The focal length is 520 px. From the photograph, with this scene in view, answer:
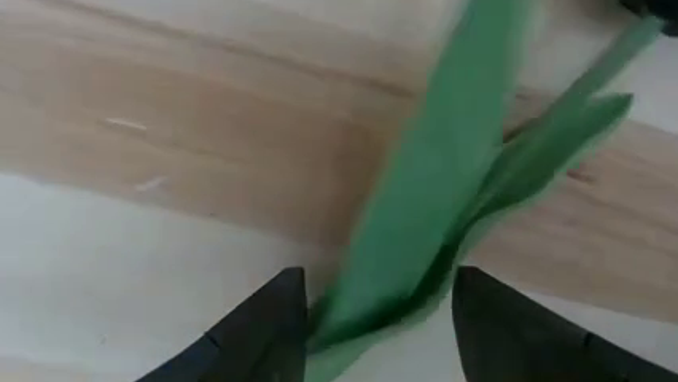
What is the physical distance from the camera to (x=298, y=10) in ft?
0.316

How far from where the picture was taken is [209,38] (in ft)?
0.316

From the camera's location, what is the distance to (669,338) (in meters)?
0.132

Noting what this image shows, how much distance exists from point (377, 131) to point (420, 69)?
0.58 inches

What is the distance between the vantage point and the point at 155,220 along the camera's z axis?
0.351ft

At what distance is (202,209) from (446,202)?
0.050 m

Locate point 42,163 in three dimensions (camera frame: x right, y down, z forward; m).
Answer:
(-0.059, -0.006, 0.101)

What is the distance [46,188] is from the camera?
102mm

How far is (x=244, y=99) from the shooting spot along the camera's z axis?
0.101 metres

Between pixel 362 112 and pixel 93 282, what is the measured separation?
6.8cm

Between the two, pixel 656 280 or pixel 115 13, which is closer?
pixel 115 13

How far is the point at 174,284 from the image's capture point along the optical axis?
0.368 ft

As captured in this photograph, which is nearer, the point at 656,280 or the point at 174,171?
the point at 174,171

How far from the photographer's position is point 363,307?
4.11 inches

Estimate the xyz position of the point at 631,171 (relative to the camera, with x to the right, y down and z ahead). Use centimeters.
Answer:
(6.5, -0.4, 11.5)

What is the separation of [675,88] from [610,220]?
31 millimetres

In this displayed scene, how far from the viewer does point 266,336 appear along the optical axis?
0.072m

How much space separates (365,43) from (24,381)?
0.354ft

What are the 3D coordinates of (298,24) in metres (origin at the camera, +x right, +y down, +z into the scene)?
(-0.008, -0.031, 0.097)
